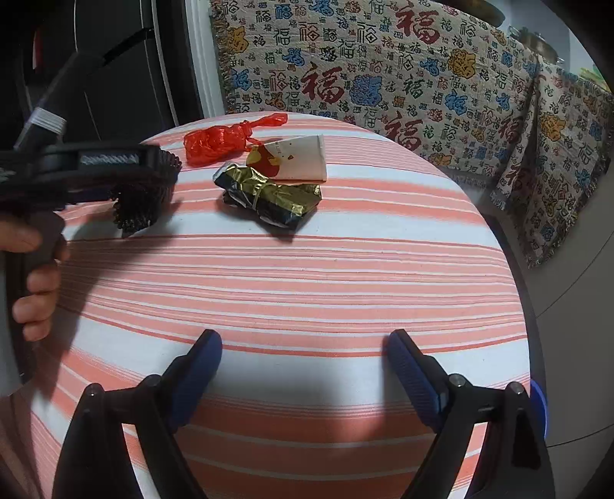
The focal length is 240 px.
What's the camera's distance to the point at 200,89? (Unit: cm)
approximately 46.7 centimeters
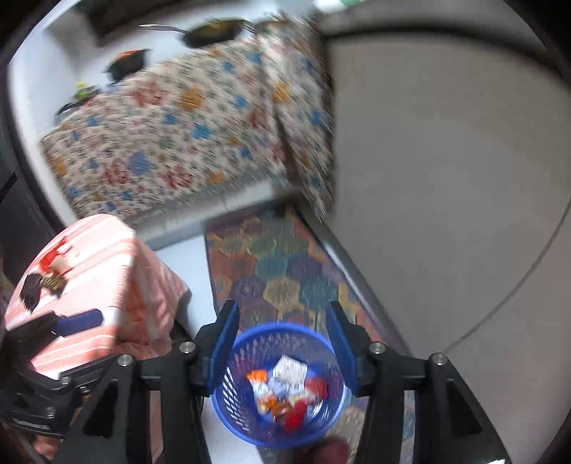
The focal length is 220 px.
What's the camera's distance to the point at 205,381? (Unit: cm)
approximately 6.1 centimeters
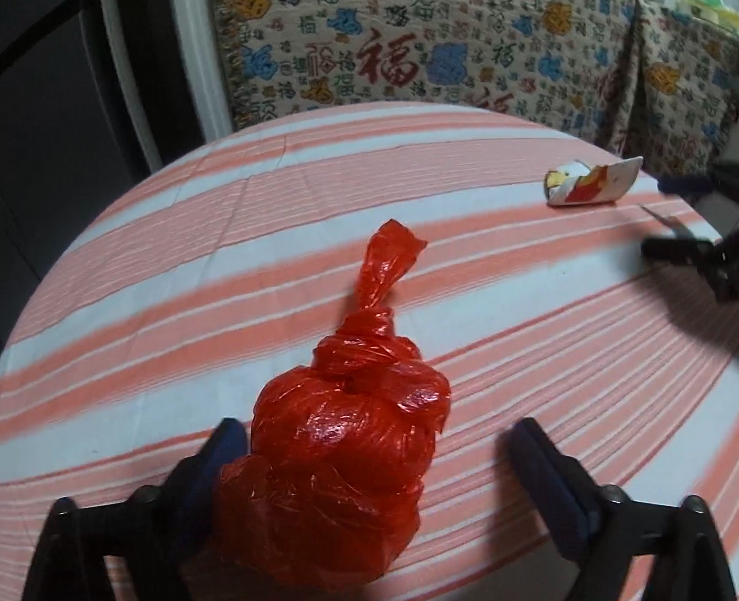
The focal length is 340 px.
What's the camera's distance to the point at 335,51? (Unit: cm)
approximately 47.7 centimeters
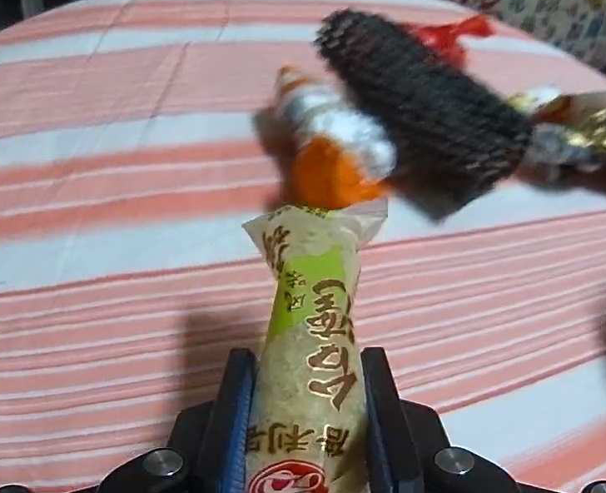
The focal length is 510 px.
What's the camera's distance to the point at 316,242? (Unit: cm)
approximately 13.0 centimeters
